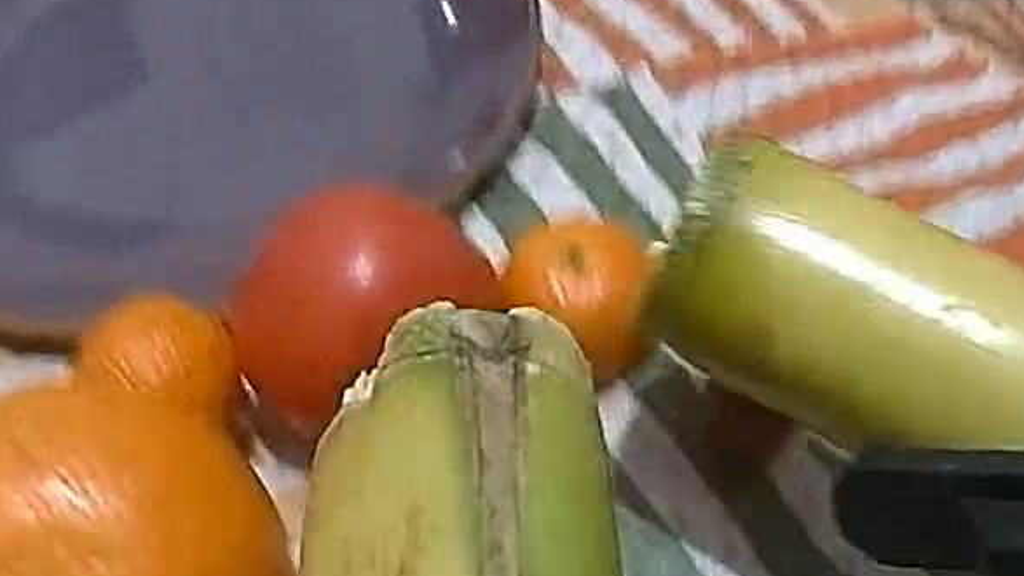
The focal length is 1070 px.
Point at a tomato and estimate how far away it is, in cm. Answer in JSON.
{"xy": [351, 260], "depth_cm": 18.3}
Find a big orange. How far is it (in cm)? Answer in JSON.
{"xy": [81, 559], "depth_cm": 14.0}
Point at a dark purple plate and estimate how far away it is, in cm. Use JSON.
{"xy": [89, 110], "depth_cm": 26.3}
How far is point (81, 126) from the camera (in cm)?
26.0
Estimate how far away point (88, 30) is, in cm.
28.1
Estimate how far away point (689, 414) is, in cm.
20.8
